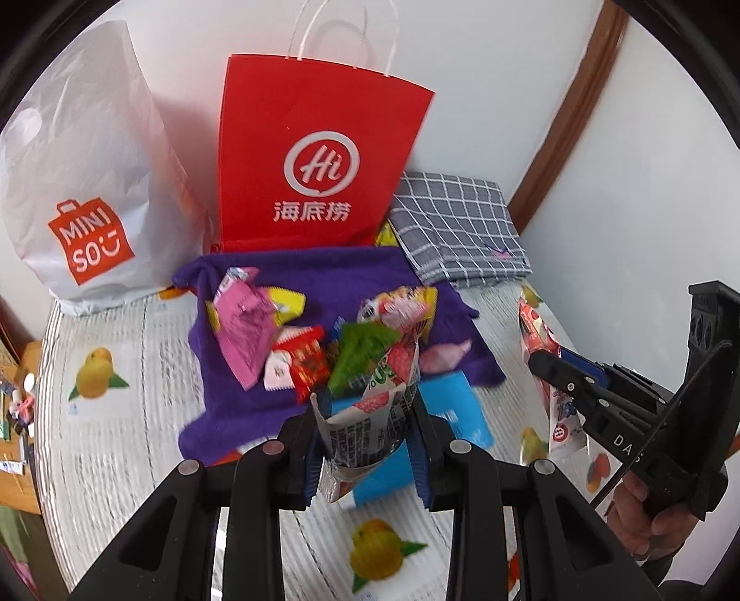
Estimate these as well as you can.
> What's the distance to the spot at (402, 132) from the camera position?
approx. 10.8 in
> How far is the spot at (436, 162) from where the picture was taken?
approx. 18.6 in
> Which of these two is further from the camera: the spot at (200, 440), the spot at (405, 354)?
the spot at (200, 440)
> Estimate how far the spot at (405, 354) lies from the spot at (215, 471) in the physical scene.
approx. 2.9 in
